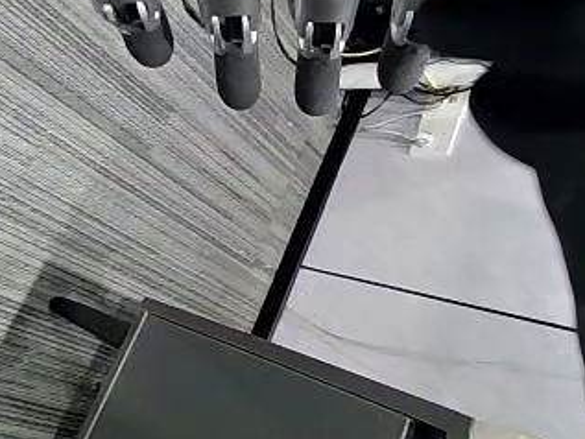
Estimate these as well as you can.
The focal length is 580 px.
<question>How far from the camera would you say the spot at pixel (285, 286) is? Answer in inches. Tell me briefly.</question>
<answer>The distance between the lens and the spot at pixel (285, 286) is 43.6 inches.</answer>
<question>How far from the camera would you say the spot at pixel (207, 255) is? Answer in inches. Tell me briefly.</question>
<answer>The distance between the lens and the spot at pixel (207, 255) is 40.9 inches.</answer>
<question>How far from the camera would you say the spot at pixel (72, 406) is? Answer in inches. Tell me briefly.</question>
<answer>The distance between the lens and the spot at pixel (72, 406) is 34.6 inches.</answer>
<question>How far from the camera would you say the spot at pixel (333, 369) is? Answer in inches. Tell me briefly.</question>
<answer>The distance between the lens and the spot at pixel (333, 369) is 19.6 inches.</answer>
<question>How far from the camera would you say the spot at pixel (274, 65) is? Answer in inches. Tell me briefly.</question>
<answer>The distance between the lens and the spot at pixel (274, 65) is 42.5 inches.</answer>
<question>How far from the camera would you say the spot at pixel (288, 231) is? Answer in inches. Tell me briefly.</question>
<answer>The distance between the lens and the spot at pixel (288, 231) is 47.5 inches.</answer>
